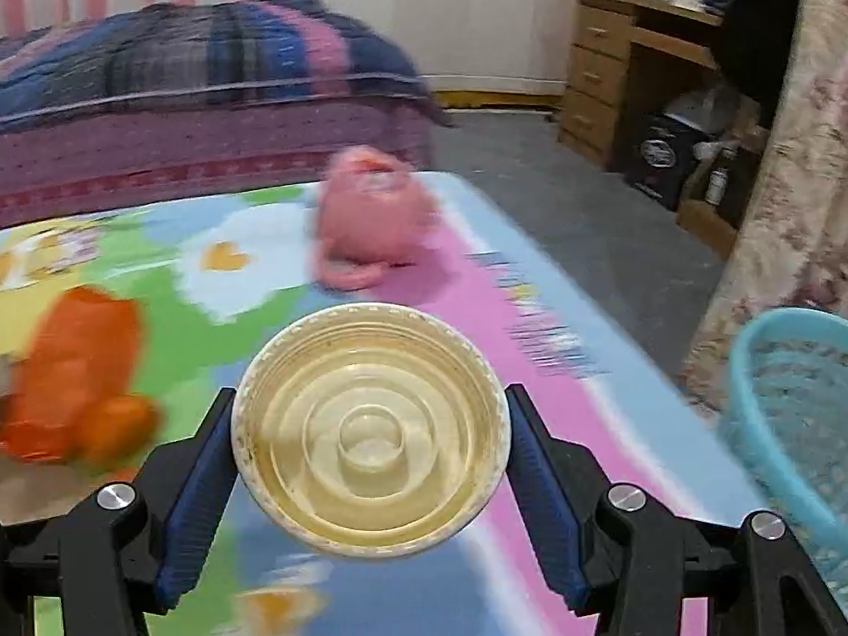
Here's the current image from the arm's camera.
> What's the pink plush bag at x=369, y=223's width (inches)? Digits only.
3.5
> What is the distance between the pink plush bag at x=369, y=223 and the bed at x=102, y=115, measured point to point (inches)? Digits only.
33.7
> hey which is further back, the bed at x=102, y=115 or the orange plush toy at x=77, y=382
bed
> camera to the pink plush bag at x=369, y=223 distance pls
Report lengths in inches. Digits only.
13.5
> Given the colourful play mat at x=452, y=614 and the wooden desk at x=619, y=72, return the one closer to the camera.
colourful play mat
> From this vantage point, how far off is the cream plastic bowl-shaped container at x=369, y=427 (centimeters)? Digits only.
11.2
